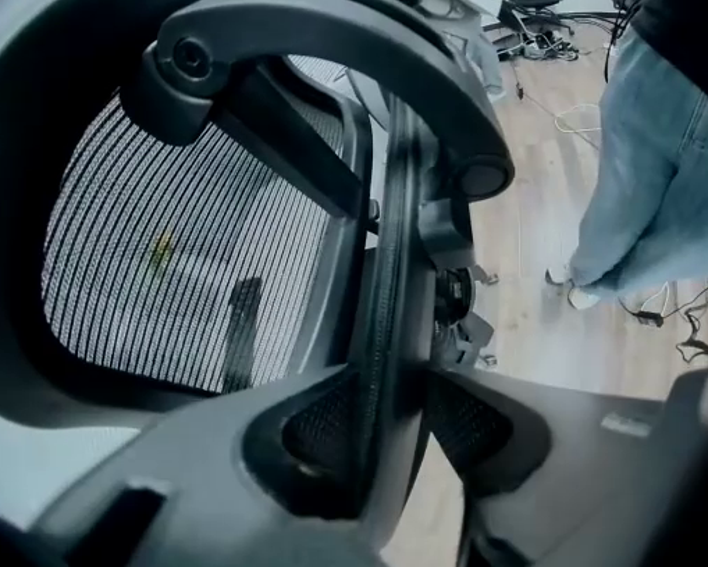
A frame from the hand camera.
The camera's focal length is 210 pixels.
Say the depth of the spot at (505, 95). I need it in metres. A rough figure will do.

0.94 metres.

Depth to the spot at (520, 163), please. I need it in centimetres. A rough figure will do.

84 centimetres.

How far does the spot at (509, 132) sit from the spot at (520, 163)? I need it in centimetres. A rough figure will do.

29 centimetres.

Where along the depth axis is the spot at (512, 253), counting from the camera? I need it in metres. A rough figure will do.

0.83 metres.

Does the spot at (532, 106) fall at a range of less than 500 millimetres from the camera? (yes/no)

No.

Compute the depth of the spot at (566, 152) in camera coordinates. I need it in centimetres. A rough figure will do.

66 centimetres.

